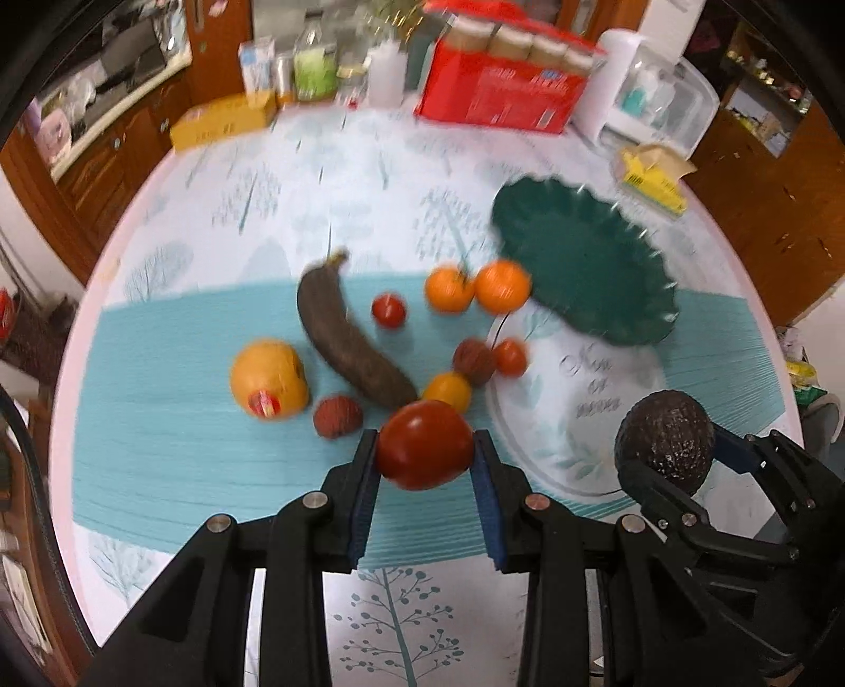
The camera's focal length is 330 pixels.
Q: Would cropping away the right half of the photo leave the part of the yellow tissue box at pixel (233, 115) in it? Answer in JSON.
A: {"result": "yes"}
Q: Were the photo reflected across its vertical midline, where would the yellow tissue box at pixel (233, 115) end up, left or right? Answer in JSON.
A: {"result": "right"}
